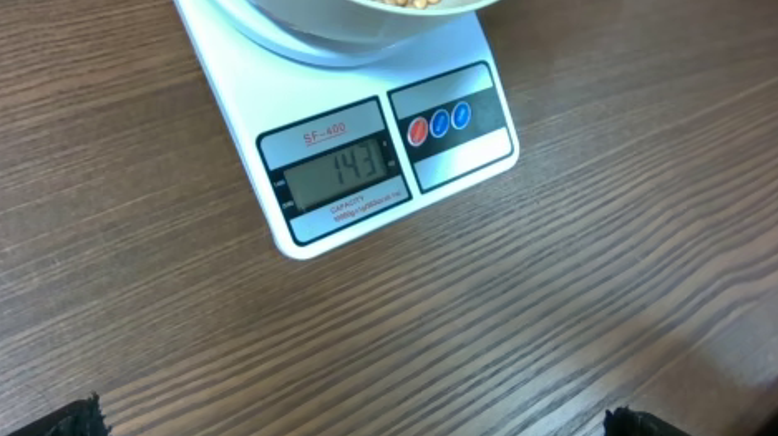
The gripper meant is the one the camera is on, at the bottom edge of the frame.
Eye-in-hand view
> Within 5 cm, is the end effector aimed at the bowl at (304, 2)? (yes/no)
No
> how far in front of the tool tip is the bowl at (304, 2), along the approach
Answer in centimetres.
13.8 cm forward.
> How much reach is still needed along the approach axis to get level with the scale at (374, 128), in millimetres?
Roughly 195 mm.
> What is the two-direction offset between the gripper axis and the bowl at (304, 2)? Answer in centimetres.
2.3 cm left / 6.5 cm up.
